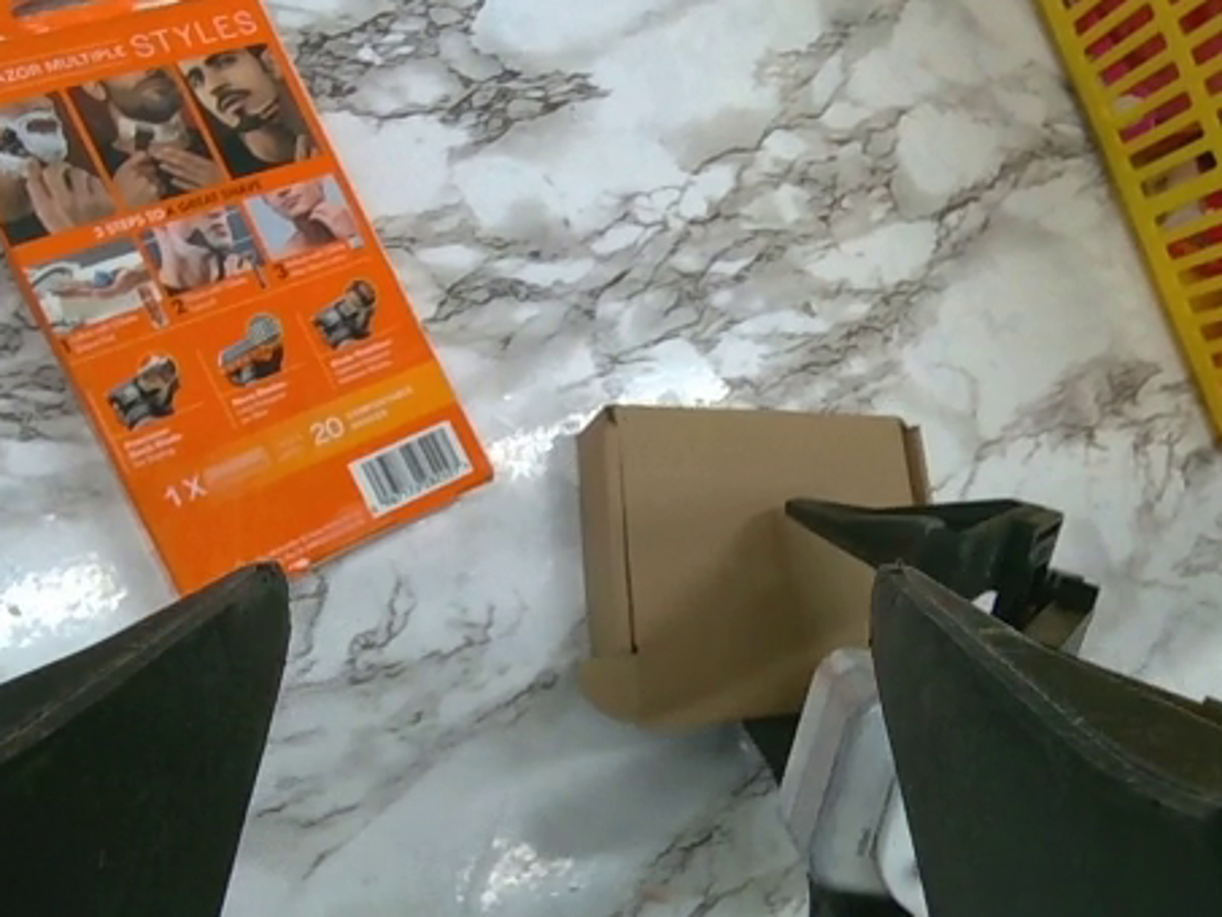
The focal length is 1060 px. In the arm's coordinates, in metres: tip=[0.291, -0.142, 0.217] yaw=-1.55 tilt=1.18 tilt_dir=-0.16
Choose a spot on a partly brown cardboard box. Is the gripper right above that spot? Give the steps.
Partly brown cardboard box: pixel (716, 602)
Going straight down, the gripper lands at: (330, 672)
Gap right in the picture ≈ 0.121 m
Gap up in the picture ≈ 0.024 m
Picture right, in the arm's axes = (cos(yaw), sin(yaw)) = (cos(-1.55), sin(-1.55)) = (0.021, -1.000)
Picture up, in the arm's axes = (-sin(yaw), cos(yaw)) = (1.000, 0.021)
Move = gap right × picture right + gap up × picture up = 0.121 × (0.021, -1.000) + 0.024 × (1.000, 0.021) = (0.027, -0.120) m
Target = tip + move = (0.291, -0.142) + (0.027, -0.120) = (0.318, -0.262) m
Distance to move = √(0.027² + (-0.120)²) = 0.123 m
Lined up (within 0.02 m)? 0.123 ≥ 0.02, so no
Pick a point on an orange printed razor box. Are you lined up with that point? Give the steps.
Orange printed razor box: pixel (136, 133)
Going straight down, the gripper lands at: (330, 672)
Gap right in the picture ≈ -0.073 m
Gap up in the picture ≈ 0.152 m
Picture right, in the arm's axes = (cos(yaw), sin(yaw)) = (cos(-1.55), sin(-1.55)) = (0.021, -1.000)
Picture up, in the arm's axes = (-sin(yaw), cos(yaw)) = (1.000, 0.021)
Move = gap right × picture right + gap up × picture up = -0.073 × (0.021, -1.000) + 0.152 × (1.000, 0.021) = (0.150, 0.076) m
Target = tip + move = (0.291, -0.142) + (0.150, 0.076) = (0.441, -0.066) m
Distance to move = √(0.150² + 0.076²) = 0.168 m
Lined up (within 0.02 m)? 0.168 ≥ 0.02, so no
